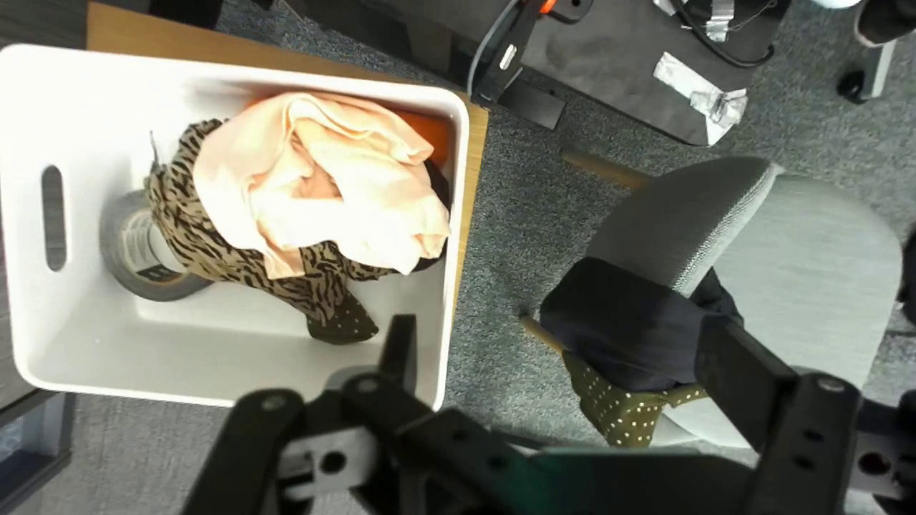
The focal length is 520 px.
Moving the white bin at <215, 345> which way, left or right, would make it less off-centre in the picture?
right
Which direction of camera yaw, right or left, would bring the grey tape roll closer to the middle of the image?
left
